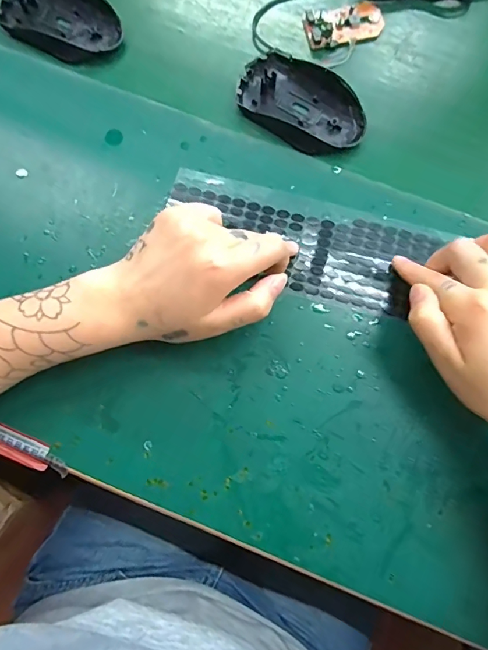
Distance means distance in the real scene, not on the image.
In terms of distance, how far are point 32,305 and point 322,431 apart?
0.221 m

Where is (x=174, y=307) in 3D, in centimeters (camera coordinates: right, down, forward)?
(-4.4, -1.1, 27.5)

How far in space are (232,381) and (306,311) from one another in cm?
7.9

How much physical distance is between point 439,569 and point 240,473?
153mm

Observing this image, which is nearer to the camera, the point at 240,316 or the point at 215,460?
the point at 240,316

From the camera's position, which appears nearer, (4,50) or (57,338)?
(57,338)

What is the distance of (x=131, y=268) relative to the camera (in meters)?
0.287

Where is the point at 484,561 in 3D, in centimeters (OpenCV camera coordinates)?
(16.6, 16.3, 29.5)

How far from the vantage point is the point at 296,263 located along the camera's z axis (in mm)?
345

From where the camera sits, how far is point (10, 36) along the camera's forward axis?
390 mm

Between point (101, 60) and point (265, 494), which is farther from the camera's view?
point (101, 60)

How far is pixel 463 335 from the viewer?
266mm

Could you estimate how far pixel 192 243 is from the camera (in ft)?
0.862

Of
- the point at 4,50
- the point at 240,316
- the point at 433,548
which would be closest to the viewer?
the point at 240,316

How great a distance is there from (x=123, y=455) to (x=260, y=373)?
4.66 inches

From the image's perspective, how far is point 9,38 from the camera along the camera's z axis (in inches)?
15.28

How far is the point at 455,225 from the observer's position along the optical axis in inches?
13.57

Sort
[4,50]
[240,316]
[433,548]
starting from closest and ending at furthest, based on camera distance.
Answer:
[240,316], [433,548], [4,50]

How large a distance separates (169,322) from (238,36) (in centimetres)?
28.8

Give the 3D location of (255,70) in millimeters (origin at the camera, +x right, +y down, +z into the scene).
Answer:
(10, -222, 380)

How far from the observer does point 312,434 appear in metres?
0.321

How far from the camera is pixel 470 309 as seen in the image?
262mm

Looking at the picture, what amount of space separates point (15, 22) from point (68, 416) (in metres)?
0.353
